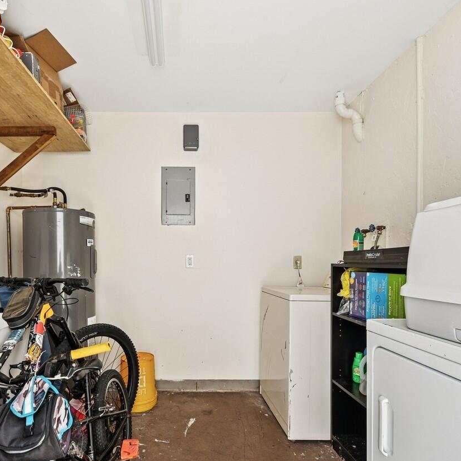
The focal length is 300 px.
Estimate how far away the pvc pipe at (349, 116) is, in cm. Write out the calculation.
Edge pixels: (335, 95), (364, 137)
True size ≈ 39.2 cm
Apparent size = √((364 − 335)² + (137 − 95)²) = 51 px
Depth = focal length × true size ÷ apparent size = 300 × 39.2 ÷ 51 = 230.6 cm
